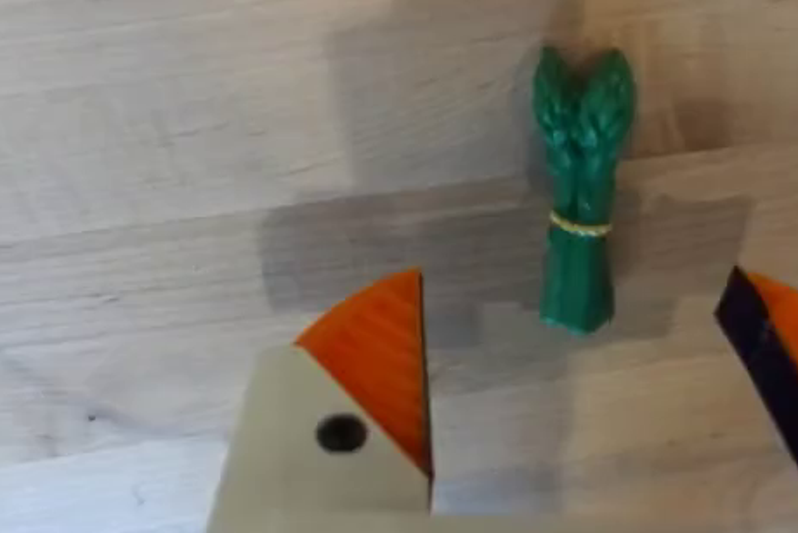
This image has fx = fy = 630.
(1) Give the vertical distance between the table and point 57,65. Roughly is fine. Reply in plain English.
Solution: It's 0 inches up.
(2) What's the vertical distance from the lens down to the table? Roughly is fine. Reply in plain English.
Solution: The camera is at 9 inches.
